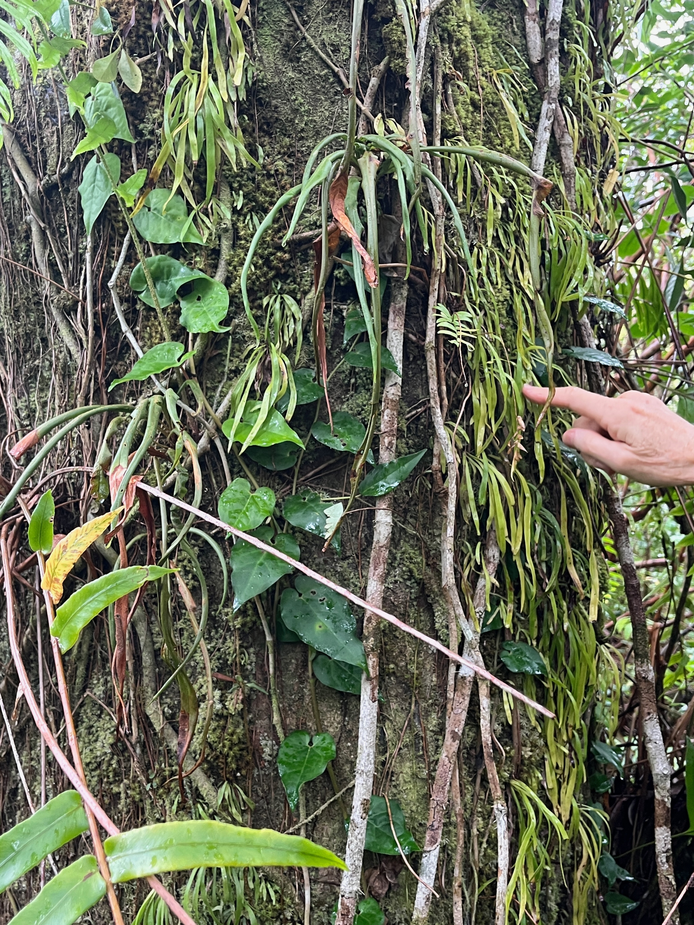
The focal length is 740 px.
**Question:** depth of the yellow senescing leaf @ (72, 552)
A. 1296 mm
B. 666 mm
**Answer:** B. 666 mm

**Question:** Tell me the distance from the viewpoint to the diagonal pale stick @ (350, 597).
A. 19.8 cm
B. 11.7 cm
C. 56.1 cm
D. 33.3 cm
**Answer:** C. 56.1 cm

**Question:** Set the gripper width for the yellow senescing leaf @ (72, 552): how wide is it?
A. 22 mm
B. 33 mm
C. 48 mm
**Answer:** A. 22 mm

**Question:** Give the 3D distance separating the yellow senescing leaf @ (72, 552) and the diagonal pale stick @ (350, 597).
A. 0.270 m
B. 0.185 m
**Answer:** A. 0.270 m

